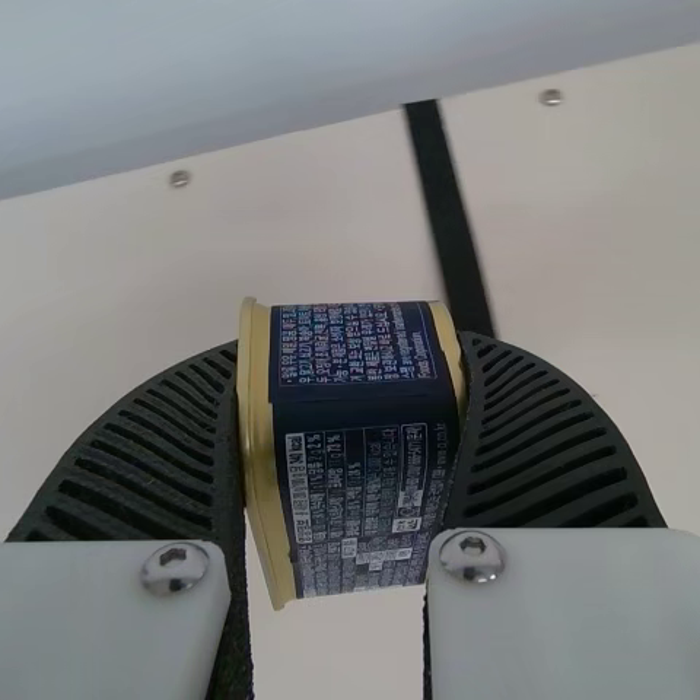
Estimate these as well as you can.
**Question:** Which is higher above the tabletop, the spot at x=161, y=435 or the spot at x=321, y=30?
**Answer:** spot at x=161, y=435

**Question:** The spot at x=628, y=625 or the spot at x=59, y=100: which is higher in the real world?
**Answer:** spot at x=628, y=625

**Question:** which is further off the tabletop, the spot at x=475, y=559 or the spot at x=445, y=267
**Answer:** spot at x=475, y=559

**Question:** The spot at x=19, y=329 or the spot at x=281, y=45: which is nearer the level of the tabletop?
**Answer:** spot at x=19, y=329

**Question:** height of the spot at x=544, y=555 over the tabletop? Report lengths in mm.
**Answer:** 226

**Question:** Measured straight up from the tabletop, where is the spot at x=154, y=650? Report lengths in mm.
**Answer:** 239

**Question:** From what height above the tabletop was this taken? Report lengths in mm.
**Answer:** 294

